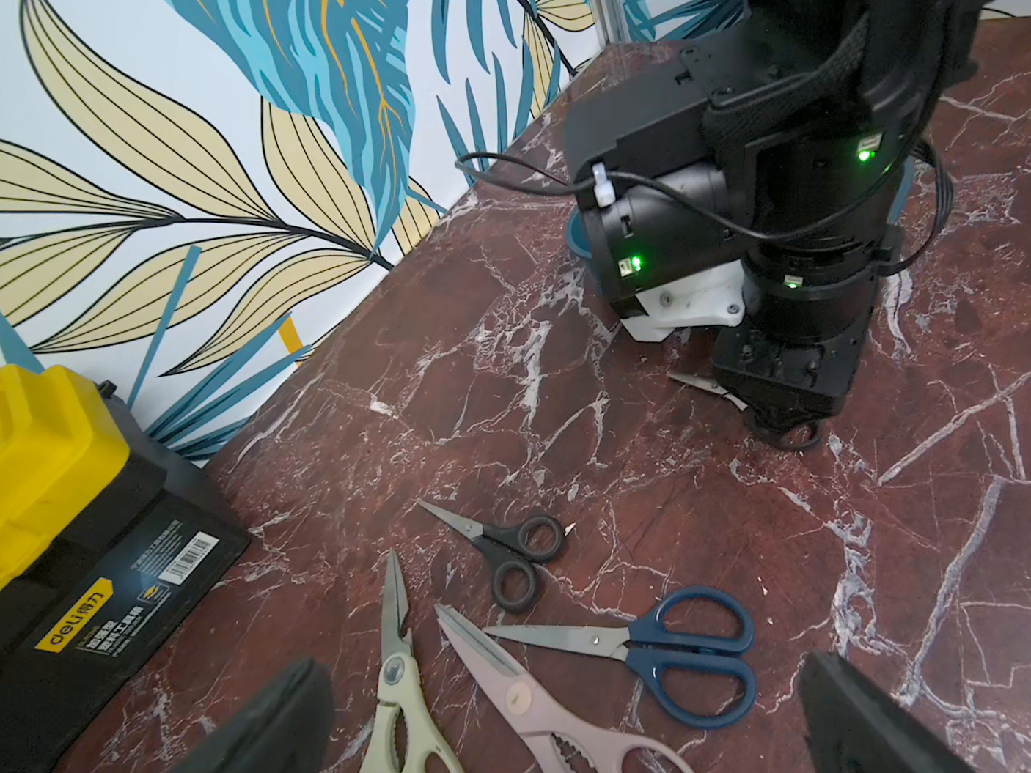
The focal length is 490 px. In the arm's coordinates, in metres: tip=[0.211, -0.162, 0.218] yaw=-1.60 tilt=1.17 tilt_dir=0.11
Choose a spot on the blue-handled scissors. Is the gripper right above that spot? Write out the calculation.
Blue-handled scissors: at (650, 648)
Going straight down, the gripper lands at: (695, 763)
Error right in the image ~ -0.017 m
Error up in the image ~ 0.052 m
Image right, in the arm's axes = (cos(yaw), sin(yaw)) = (cos(-1.60), sin(-1.60)) = (-0.029, -1.000)
Image up, in the arm's axes = (-sin(yaw), cos(yaw)) = (1.000, -0.029)
Move = error right * image right + error up * image up = -0.017 * (-0.029, -1.000) + 0.052 * (1.000, -0.029) = (0.052, 0.015) m
Goal = tip + move = (0.211, -0.162) + (0.052, 0.015) = (0.263, -0.147) m
Length of the move = sqrt(0.052**2 + 0.015**2) = 0.054 m
Lined up (within 0.02 m)? 0.054 >= 0.02, so no
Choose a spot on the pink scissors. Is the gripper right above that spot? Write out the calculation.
Pink scissors: at (533, 713)
Going straight down, the gripper lands at: (695, 763)
Error right in the image ~ -0.088 m
Error up in the image ~ 0.024 m
Image right, in the arm's axes = (cos(yaw), sin(yaw)) = (cos(-1.60), sin(-1.60)) = (-0.029, -1.000)
Image up, in the arm's axes = (-sin(yaw), cos(yaw)) = (1.000, -0.029)
Move = error right * image right + error up * image up = -0.088 * (-0.029, -1.000) + 0.024 * (1.000, -0.029) = (0.027, 0.087) m
Goal = tip + move = (0.211, -0.162) + (0.027, 0.087) = (0.238, -0.075) m
Length of the move = sqrt(0.027**2 + 0.087**2) = 0.091 m
Lined up (within 0.02 m)? 0.091 >= 0.02, so no
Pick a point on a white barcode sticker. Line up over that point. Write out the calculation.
White barcode sticker: at (201, 545)
Going straight down, the gripper lands at: (695, 763)
Error right in the image ~ -0.375 m
Error up in the image ~ 0.145 m
Image right, in the arm's axes = (cos(yaw), sin(yaw)) = (cos(-1.60), sin(-1.60)) = (-0.029, -1.000)
Image up, in the arm's axes = (-sin(yaw), cos(yaw)) = (1.000, -0.029)
Move = error right * image right + error up * image up = -0.375 * (-0.029, -1.000) + 0.145 * (1.000, -0.029) = (0.156, 0.371) m
Goal = tip + move = (0.211, -0.162) + (0.156, 0.371) = (0.367, 0.209) m
Length of the move = sqrt(0.156**2 + 0.371**2) = 0.402 m
Lined up already (within 0.02 m)? 0.402 >= 0.02, so no
